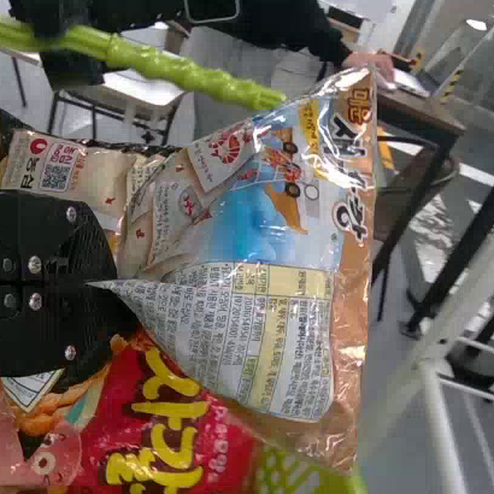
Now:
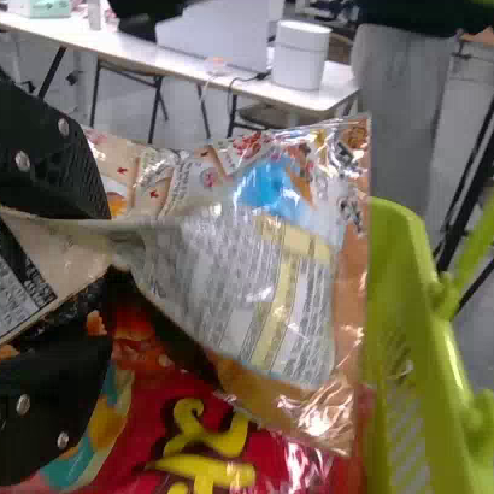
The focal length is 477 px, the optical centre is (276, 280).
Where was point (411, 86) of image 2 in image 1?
hidden
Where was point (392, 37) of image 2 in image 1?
[226, 42]
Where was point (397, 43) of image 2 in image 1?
[231, 49]
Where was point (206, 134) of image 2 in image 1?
[21, 99]
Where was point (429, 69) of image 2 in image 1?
[258, 74]
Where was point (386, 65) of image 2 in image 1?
[220, 66]
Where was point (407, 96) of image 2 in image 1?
hidden
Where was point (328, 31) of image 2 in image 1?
[167, 28]
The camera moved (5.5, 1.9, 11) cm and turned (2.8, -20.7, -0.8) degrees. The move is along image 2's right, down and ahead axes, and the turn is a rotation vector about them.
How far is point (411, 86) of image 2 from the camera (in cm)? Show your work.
Match in image 1: hidden, so can't triangulate
Depth ≈ 126.1 cm
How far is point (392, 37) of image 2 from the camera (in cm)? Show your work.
Match in image 1: (226, 42)
Lens distortion: small
Without the rotation = (226, 42) rotated by (-2.8, 20.7, 0.8) degrees = (404, 65)
Parallax in y = 65 - 37 = 28 px
Pixels from centre = 65 - 280 = -215 px
Depth = (focal length · move down - pixels from centre · move ahead) / parallax = (477 · 1.9 - (-215) · 11) / 28 = (906.3 - (-2365)) / 28 = 3271.3 / 28 = 116.8 cm
